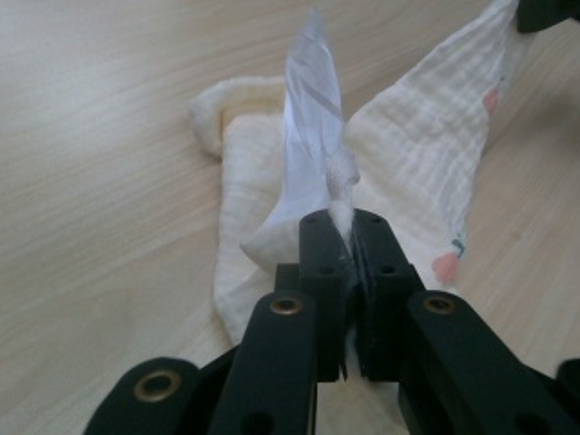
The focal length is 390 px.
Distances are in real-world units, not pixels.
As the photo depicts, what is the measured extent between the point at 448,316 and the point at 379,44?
31.0cm

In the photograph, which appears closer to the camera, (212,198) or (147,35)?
(212,198)

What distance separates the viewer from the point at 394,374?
3.07 inches

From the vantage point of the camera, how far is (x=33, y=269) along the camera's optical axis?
0.514ft

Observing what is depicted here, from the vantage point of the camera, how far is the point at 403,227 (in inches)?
6.29

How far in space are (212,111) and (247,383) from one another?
175 mm

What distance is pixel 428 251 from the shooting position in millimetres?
153

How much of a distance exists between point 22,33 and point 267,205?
0.204 m

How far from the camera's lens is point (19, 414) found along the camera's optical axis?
0.127 metres

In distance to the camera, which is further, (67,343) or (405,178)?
(405,178)

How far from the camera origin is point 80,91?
0.742 feet

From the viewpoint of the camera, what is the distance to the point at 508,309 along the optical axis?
0.181 metres

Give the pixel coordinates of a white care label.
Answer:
(312,136)

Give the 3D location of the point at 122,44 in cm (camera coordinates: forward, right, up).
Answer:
(26.2, -11.1, 11.5)

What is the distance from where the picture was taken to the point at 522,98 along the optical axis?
30.9 cm

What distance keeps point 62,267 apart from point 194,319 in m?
0.058

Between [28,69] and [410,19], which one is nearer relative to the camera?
[28,69]

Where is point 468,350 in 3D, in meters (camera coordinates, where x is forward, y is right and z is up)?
(0.058, 0.027, -0.020)
